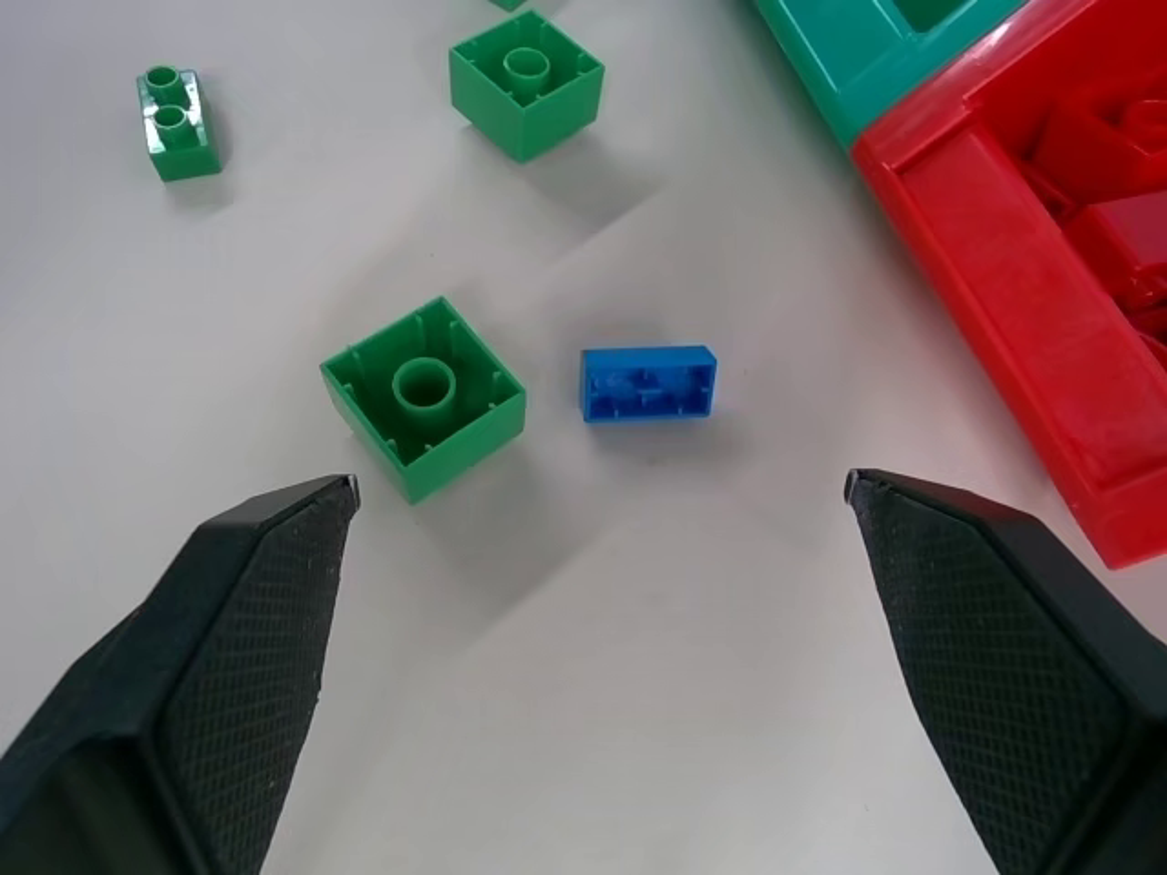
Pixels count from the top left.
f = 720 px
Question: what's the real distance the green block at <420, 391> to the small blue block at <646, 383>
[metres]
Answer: 0.054 m

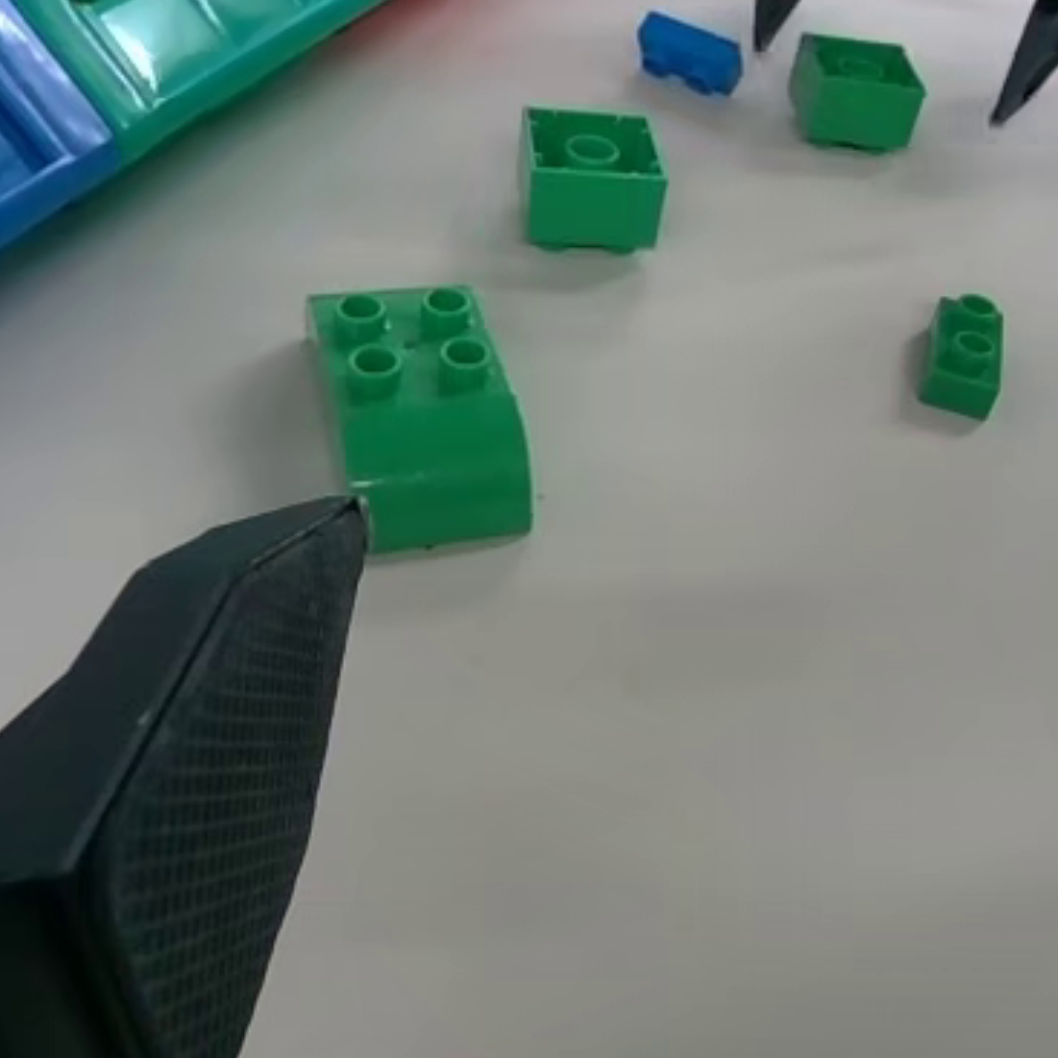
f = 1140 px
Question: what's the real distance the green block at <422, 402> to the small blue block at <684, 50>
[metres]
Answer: 0.172 m

